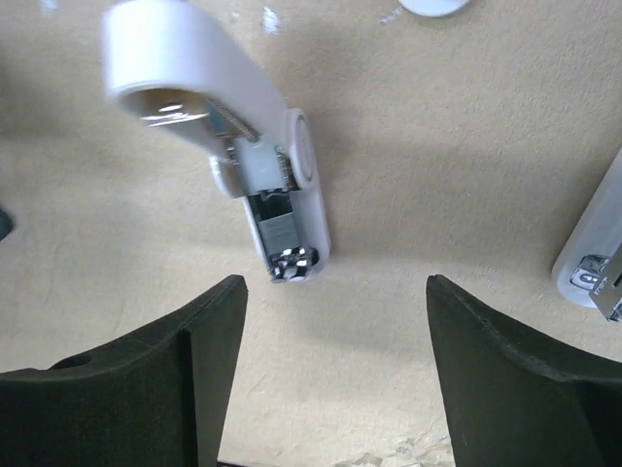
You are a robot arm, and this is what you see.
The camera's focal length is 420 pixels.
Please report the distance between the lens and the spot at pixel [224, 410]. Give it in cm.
12.4 cm, roughly.

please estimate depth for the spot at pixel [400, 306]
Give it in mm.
The spot at pixel [400, 306] sits about 175 mm away.

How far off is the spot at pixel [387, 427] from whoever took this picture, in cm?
Close to 21.2 cm.

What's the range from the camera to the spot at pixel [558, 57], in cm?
The camera is 12.4 cm from the spot at pixel [558, 57].

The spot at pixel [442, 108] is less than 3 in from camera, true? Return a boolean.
false

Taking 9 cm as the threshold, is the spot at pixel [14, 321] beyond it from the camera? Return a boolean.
true

